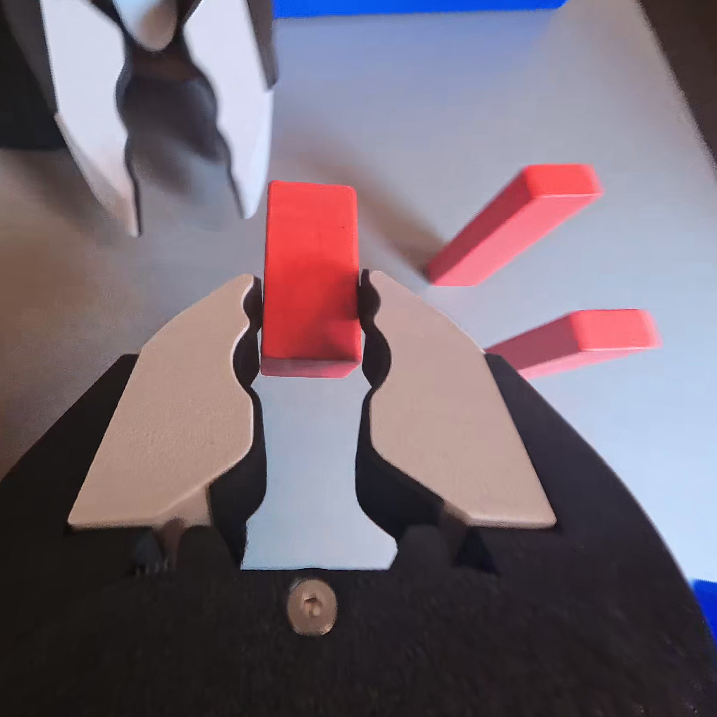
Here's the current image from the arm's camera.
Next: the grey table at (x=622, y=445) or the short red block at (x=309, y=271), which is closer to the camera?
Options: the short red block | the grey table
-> the short red block
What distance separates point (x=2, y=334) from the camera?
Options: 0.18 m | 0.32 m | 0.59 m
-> 0.18 m
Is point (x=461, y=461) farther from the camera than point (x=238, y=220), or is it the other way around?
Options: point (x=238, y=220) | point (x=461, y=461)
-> point (x=238, y=220)
